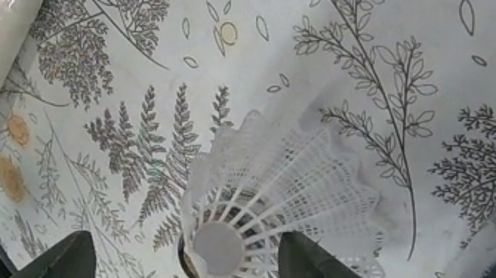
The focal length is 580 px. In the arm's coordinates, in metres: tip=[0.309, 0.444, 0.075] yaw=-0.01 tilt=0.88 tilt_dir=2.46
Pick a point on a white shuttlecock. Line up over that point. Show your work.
White shuttlecock: at (270, 179)
Spot straight below the gripper: (310, 179)
Gap right in the picture ≈ -0.014 m
Gap up in the picture ≈ -0.003 m
Picture right, in the arm's axes = (cos(yaw), sin(yaw)) = (cos(-0.01), sin(-0.01)) = (1.000, -0.010)
Picture up, in the arm's axes = (-sin(yaw), cos(yaw)) = (0.010, 1.000)
Move = gap right * picture right + gap up * picture up = -0.014 * (1.000, -0.010) + (-0.003) * (0.010, 1.000) = (-0.014, -0.003) m
Target = tip + move = (0.309, 0.444) + (-0.014, -0.003) = (0.295, 0.441) m
Distance to move = sqrt((-0.014)^2 + (-0.003)^2) = 0.014 m
Lined up before the move (within 0.02 m)? 0.014 < 0.02, so yes
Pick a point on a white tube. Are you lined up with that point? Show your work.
White tube: at (8, 8)
Spot straight below the gripper: (310, 179)
Gap right in the picture ≈ -0.135 m
Gap up in the picture ≈ 0.049 m
Picture right, in the arm's axes = (cos(yaw), sin(yaw)) = (cos(-0.01), sin(-0.01)) = (1.000, -0.010)
Picture up, in the arm's axes = (-sin(yaw), cos(yaw)) = (0.010, 1.000)
Move = gap right * picture right + gap up * picture up = -0.135 * (1.000, -0.010) + 0.049 * (0.010, 1.000) = (-0.135, 0.050) m
Target = tip + move = (0.309, 0.444) + (-0.135, 0.050) = (0.174, 0.494) m
Distance to move = sqrt((-0.135)^2 + 0.050^2) = 0.144 m
Lined up (within 0.02 m)? 0.144 >= 0.02, so no
